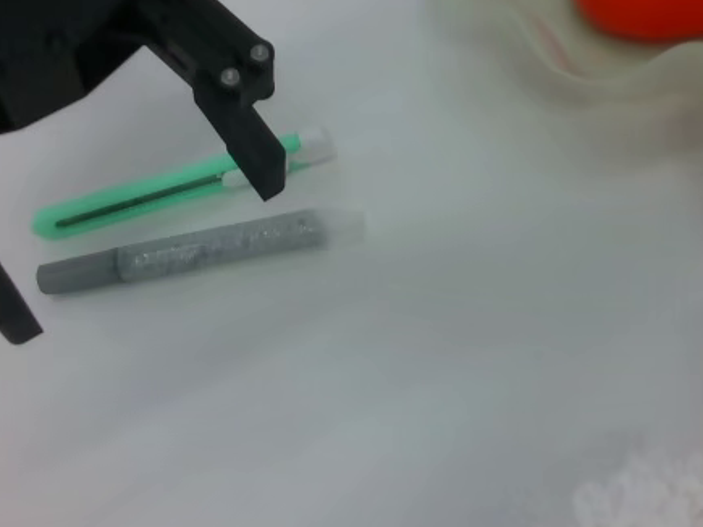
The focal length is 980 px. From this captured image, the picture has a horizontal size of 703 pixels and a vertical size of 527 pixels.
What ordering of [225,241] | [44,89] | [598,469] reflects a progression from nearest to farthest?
1. [44,89]
2. [598,469]
3. [225,241]

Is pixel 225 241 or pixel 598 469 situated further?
pixel 225 241

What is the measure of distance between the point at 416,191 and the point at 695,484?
0.16 meters

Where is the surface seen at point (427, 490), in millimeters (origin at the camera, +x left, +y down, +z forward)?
(-24, 73, 313)

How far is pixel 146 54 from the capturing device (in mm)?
479

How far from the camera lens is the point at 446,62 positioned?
43.1 cm

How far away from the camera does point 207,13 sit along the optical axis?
0.27 metres

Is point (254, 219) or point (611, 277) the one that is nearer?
point (611, 277)

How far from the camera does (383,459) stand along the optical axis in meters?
0.32

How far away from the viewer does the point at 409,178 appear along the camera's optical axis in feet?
1.30

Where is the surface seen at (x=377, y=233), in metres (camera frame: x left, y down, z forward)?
(-0.010, -0.012, 0.381)

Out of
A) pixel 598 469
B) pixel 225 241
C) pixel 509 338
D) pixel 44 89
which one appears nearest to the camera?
pixel 44 89

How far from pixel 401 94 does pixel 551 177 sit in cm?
8.3

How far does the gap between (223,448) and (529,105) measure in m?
0.19

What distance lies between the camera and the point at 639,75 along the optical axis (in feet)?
1.11

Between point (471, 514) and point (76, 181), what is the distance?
234mm

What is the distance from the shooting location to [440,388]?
0.33 m

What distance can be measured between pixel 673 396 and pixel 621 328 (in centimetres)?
3.0

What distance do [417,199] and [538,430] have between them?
112mm

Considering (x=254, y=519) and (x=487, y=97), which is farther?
(x=487, y=97)

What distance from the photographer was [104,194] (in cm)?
40.8

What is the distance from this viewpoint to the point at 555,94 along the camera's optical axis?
405 millimetres

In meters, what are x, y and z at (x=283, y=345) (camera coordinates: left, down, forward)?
(0.025, 0.030, 0.359)
